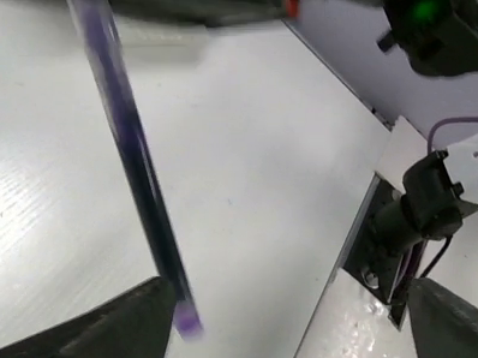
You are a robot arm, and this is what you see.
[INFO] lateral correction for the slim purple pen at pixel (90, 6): Left.
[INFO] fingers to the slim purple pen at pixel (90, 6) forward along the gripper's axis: 0.05 m.
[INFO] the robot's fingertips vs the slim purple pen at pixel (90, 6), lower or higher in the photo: Lower.
